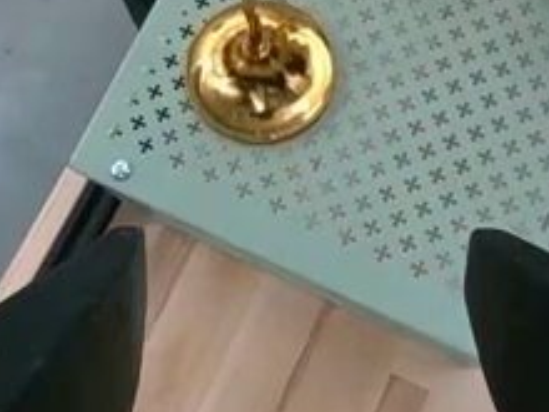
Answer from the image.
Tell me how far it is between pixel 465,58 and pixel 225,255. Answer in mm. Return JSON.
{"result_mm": 193}

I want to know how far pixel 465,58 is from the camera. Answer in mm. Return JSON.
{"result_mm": 359}

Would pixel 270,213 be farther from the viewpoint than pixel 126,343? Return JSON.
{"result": true}

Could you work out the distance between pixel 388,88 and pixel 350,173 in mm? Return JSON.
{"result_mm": 42}

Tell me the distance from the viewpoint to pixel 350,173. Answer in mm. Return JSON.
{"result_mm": 350}

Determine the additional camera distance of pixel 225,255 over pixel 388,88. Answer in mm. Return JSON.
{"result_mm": 126}

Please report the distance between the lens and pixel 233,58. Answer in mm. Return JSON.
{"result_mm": 347}

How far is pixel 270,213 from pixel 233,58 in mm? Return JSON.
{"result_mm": 69}

